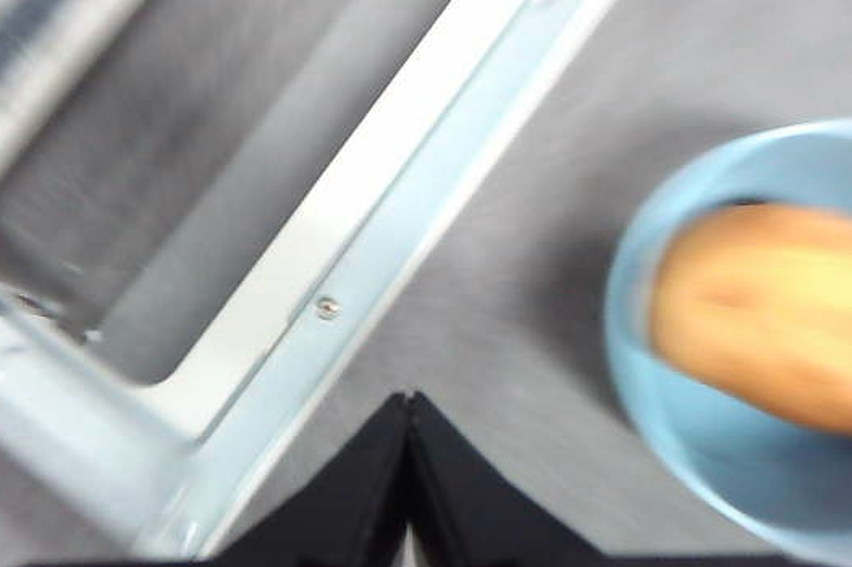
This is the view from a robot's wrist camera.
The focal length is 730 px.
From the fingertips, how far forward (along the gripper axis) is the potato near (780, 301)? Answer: Measured along the approach axis, the fingertips are short of the potato near (780, 301) by 8.8 cm.
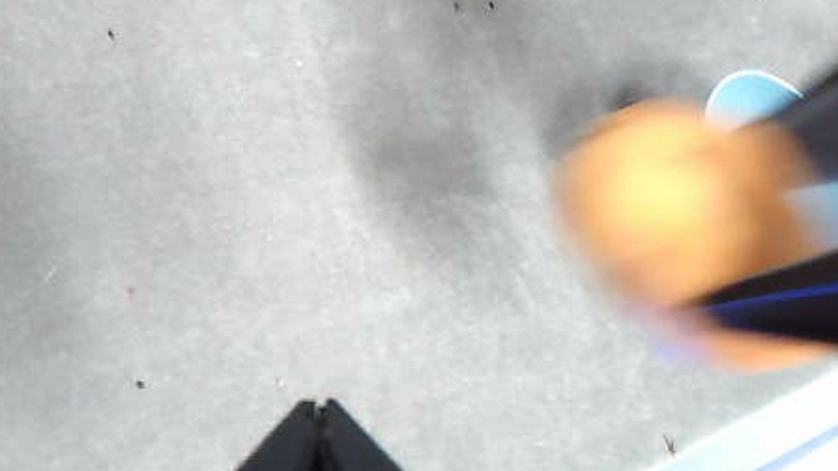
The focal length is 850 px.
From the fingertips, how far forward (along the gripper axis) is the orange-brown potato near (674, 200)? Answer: Measured along the approach axis, the fingertips are short of the orange-brown potato near (674, 200) by 11.0 cm.
